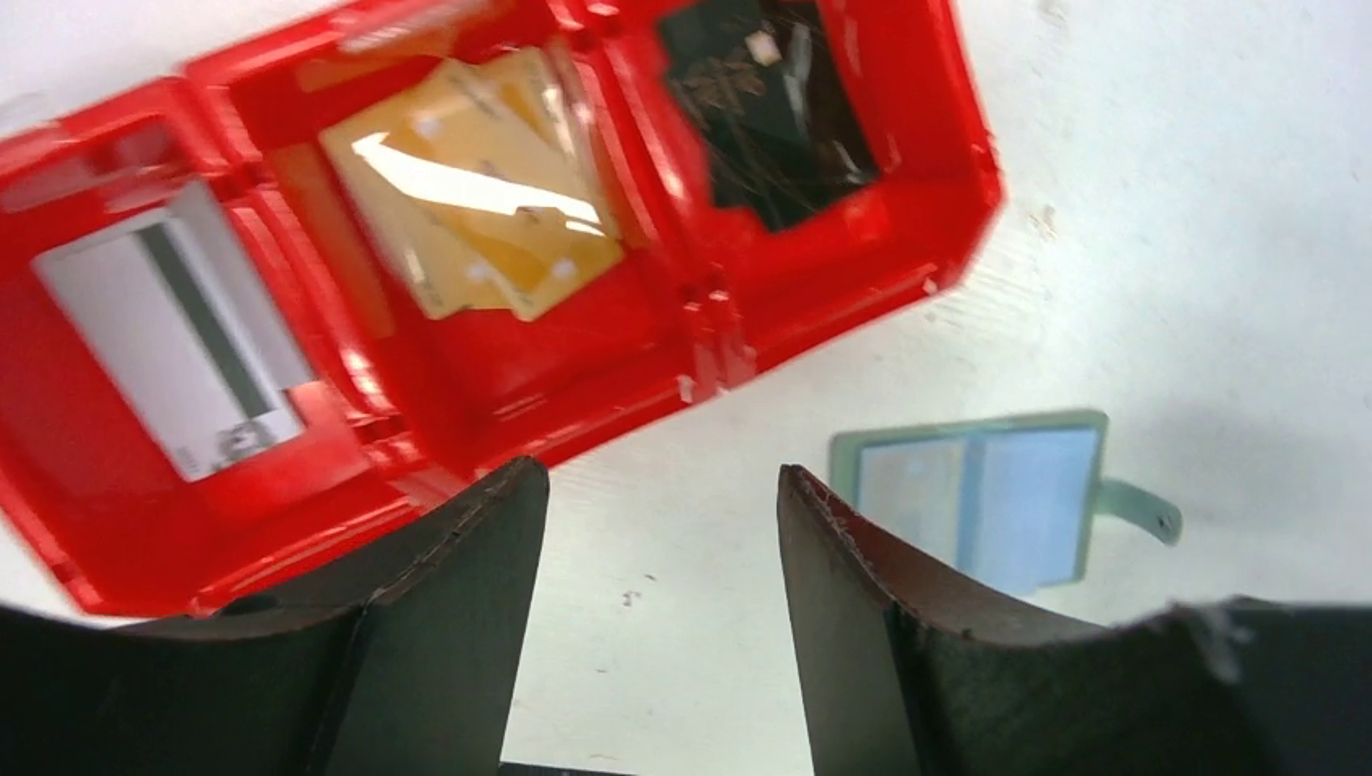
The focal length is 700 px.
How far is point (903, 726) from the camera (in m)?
0.06
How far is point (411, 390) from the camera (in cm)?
25.9
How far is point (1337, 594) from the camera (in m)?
0.45
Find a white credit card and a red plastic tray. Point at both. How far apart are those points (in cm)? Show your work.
White credit card: pixel (164, 299), depth ≈ 28.4 cm
Red plastic tray: pixel (460, 392), depth ≈ 31.4 cm
Offset across the image ≈ 11.9 cm
Depth offset = 31.4 - 28.4 = 3.0 cm
Straight-line distance = sqrt(offset across the image^2 + depth offset^2) = sqrt(11.9^2 + 3.0^2) = 12.3 cm
